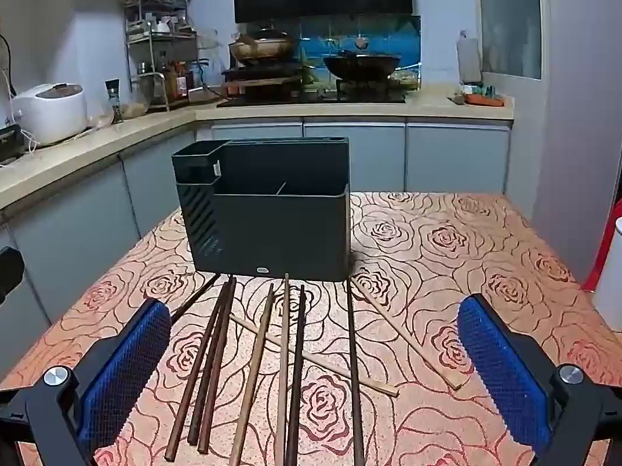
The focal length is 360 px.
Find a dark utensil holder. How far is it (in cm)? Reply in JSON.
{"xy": [264, 205], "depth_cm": 40.7}
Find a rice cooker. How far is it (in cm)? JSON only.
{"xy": [51, 113], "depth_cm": 93.1}
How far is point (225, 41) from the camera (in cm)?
171.8
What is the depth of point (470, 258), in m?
0.46
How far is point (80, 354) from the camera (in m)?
0.30
